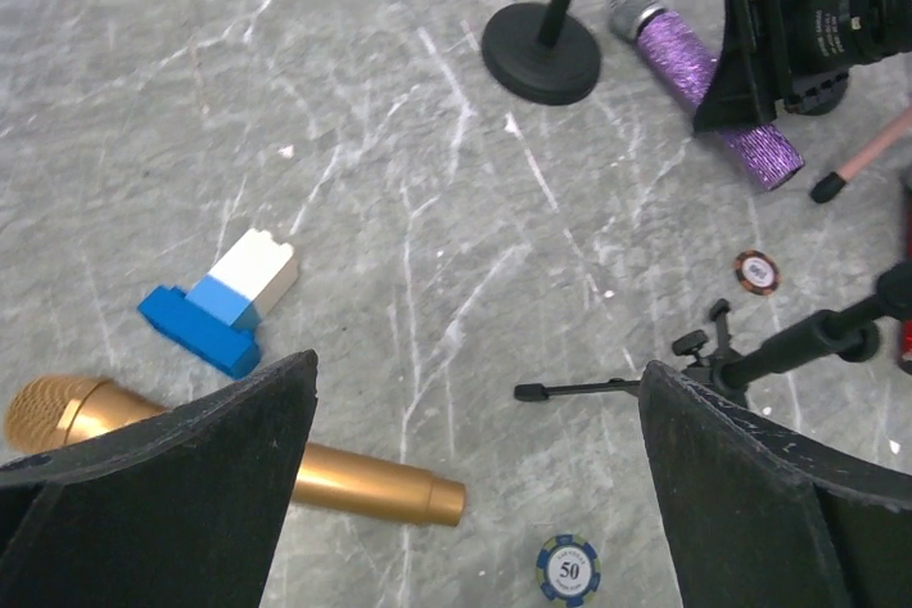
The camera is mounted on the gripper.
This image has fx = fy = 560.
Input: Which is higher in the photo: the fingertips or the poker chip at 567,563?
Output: the fingertips
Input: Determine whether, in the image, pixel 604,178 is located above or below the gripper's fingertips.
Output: above
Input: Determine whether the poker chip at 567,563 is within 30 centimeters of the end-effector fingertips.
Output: yes
